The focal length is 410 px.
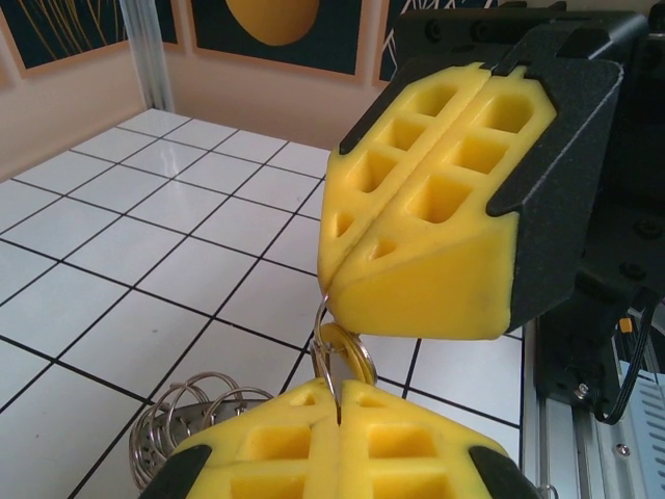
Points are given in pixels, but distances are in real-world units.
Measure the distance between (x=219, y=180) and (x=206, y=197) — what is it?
0.155 feet

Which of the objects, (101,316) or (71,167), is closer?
(101,316)

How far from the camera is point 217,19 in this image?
711mm

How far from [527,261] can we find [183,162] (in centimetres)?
63.8

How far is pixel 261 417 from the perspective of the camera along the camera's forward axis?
0.241 ft

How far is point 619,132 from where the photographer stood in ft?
0.337

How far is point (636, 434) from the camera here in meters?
0.346

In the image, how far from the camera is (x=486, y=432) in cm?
33.9

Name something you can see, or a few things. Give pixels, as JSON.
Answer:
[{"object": "keys", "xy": [357, 345]}]

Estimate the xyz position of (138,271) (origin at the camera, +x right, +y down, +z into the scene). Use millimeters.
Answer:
(-213, 22, 455)

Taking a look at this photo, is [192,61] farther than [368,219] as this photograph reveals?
Yes

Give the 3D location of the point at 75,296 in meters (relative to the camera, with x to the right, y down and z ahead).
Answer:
(-0.264, 0.047, 0.422)

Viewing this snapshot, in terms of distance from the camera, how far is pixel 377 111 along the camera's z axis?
0.105 m

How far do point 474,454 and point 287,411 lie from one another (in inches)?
1.29

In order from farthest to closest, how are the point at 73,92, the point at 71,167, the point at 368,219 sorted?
the point at 73,92, the point at 71,167, the point at 368,219

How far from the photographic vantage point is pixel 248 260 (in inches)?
18.92

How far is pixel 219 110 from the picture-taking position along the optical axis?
0.812m

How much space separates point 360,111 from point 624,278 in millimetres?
649
